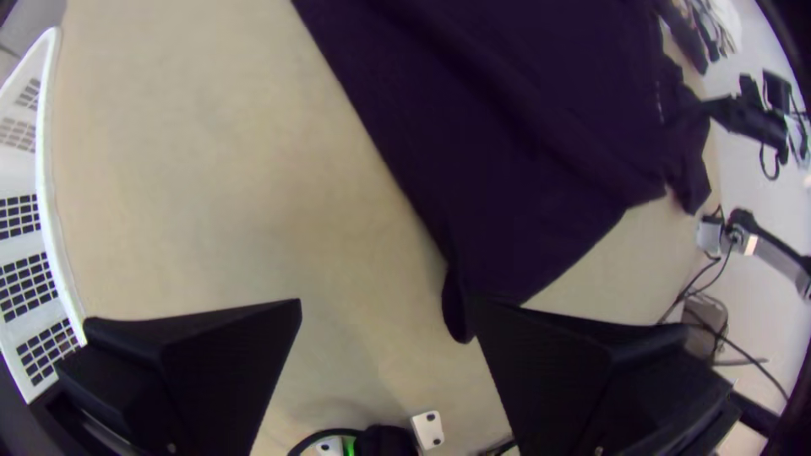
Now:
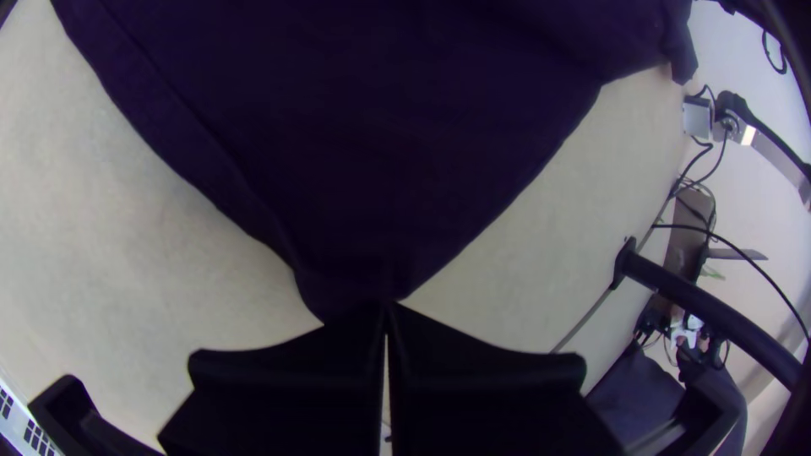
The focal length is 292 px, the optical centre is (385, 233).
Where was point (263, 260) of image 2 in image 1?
[430, 274]
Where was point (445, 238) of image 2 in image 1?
[521, 289]
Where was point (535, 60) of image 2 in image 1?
[585, 194]
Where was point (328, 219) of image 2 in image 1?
[469, 261]
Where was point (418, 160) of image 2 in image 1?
[517, 242]
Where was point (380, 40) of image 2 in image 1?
[514, 174]
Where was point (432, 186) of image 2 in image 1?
[521, 257]
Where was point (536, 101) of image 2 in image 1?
[581, 220]
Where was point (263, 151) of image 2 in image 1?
[450, 215]
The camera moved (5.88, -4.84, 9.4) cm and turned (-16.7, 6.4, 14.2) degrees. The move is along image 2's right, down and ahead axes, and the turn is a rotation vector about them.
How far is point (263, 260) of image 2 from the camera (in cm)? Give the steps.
Same point in image 1: (430, 274)
Lens distortion: small
Corrected for the turn = (430, 274) rotated by (16.7, -6.4, -14.2) degrees = (395, 181)
Parallax in x = 395 - 263 = 132 px
Pixels from centre = 395 - 385 = 10 px
Depth = (focal length × move right - pixels from centre × move ahead) / parallax = (292 × 5.88 - 10 × 9.4) / 132 = (1716.96 - 94) / 132 = 1622.96 / 132 = 12.3 cm
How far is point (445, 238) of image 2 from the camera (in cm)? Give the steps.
Same point in image 1: (521, 289)
Lens distortion: too large to triangulate
Estimated depth ≈ 14.0 cm
